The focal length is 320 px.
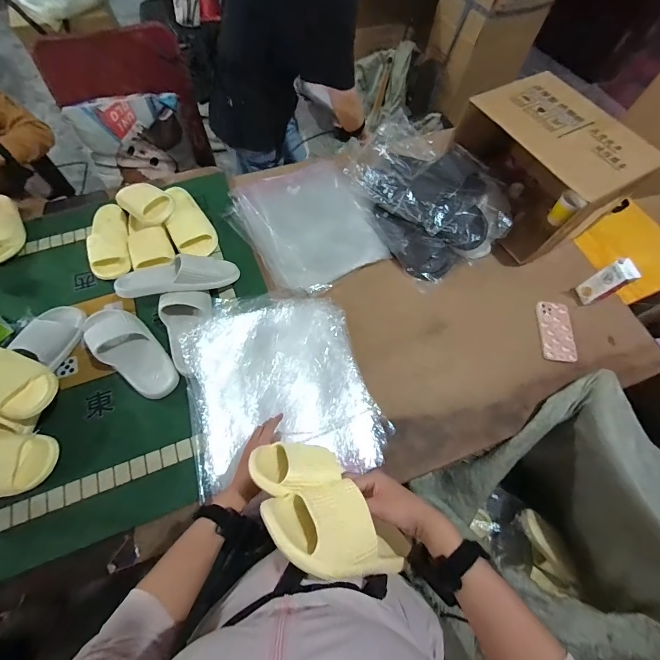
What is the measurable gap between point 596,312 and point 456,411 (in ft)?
1.46

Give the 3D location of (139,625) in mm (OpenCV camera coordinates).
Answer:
(-196, 305, 333)

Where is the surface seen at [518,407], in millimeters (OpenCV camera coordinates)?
(416, 171, 712)

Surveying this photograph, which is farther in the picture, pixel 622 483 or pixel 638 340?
pixel 638 340

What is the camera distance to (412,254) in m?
0.84

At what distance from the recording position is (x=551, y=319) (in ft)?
2.63

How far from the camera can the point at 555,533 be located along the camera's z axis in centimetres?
81.3

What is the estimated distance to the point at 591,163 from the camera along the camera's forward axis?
70.8cm

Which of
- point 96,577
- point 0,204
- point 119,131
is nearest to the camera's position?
point 96,577

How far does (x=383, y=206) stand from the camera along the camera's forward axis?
866 mm

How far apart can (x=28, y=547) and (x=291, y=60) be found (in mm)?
1231

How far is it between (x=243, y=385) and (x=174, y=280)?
285mm

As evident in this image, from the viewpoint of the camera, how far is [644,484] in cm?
61.0

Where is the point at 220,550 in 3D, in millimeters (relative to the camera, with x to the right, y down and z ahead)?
(-155, 313, 457)

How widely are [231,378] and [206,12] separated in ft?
6.25

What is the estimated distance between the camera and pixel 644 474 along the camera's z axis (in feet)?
2.00

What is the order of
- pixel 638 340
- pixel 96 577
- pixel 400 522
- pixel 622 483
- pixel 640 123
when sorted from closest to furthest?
pixel 400 522, pixel 96 577, pixel 622 483, pixel 638 340, pixel 640 123

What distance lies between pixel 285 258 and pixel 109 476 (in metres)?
0.61

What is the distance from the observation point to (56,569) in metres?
0.57

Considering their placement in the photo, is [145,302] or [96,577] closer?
[96,577]

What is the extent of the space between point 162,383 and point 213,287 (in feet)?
0.81

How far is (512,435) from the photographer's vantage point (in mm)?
708

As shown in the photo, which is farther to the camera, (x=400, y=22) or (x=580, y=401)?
(x=400, y=22)
